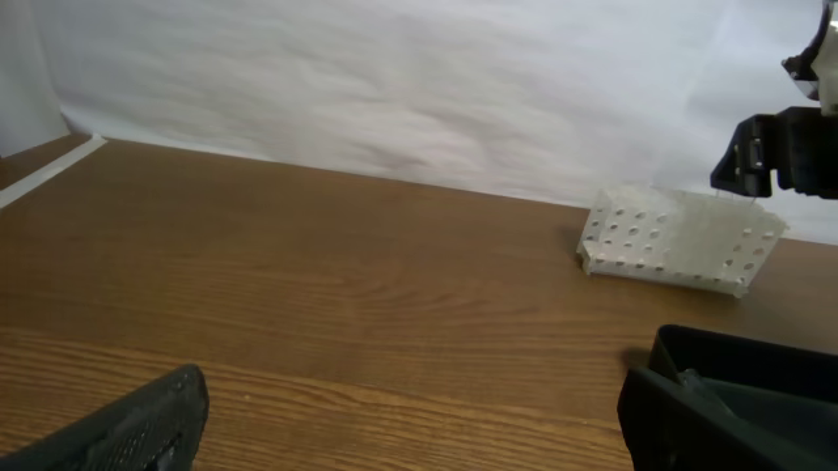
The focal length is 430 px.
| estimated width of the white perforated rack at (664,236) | 10 centimetres |
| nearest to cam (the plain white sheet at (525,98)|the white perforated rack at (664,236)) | the white perforated rack |
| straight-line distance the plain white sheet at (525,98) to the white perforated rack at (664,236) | 25 centimetres |
